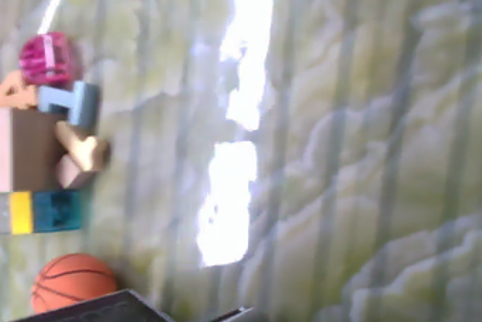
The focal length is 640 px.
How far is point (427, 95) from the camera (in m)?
0.401
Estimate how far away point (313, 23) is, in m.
0.428
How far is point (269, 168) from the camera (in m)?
0.447
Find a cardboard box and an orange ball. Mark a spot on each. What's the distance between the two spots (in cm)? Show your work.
Cardboard box: at (6, 150), depth ≈ 46.6 cm
Orange ball: at (75, 280), depth ≈ 46.0 cm
Difference across the image ≈ 10.7 cm
Depth difference = 46.6 - 46.0 = 0.6 cm
Straight-line distance = sqrt(difference across the image^2 + depth difference^2) = sqrt(10.7^2 + 0.6^2) = 10.7 cm
